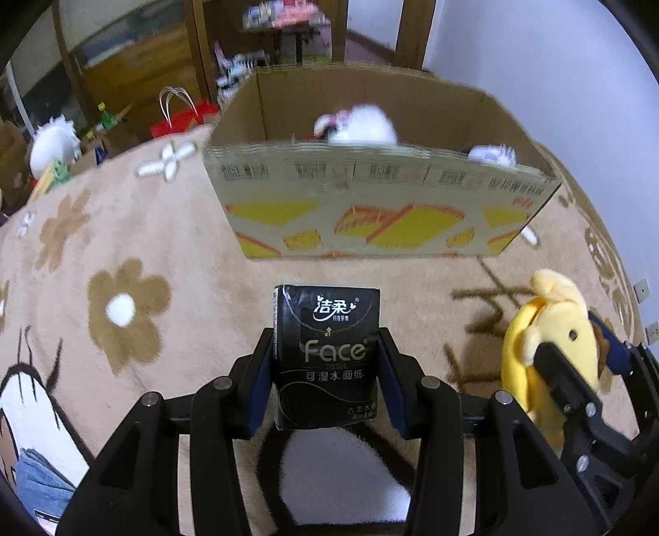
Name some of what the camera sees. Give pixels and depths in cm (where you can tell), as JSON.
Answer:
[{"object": "red bag", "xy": [181, 122], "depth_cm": 59.8}, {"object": "plush", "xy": [548, 337]}, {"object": "flowered beige rug", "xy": [135, 247], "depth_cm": 20.8}, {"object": "black tissue pack", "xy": [325, 351], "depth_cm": 10.0}, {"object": "open cardboard box", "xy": [382, 206], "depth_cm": 15.1}]

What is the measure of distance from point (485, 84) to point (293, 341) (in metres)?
1.775

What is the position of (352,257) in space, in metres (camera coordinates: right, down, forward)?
(0.022, -0.010, 0.207)

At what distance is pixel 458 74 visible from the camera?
3.879 ft

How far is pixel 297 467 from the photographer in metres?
0.131

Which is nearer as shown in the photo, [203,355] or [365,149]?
[365,149]

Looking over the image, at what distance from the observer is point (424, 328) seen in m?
0.181

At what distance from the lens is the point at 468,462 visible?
132 mm

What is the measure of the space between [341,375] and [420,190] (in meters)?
0.109

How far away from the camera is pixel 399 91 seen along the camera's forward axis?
19.6 cm

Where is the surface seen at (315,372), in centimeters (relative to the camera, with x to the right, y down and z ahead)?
(-0.4, 4.2, 9.9)

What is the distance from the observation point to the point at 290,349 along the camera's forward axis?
98 mm

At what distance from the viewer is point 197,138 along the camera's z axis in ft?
0.957

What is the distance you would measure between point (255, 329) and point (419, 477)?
0.153 metres

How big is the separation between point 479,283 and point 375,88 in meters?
0.206

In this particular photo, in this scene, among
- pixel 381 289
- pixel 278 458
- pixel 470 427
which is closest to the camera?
pixel 470 427

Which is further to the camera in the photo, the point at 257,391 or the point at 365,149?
the point at 365,149

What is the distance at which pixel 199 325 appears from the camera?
17.6 centimetres
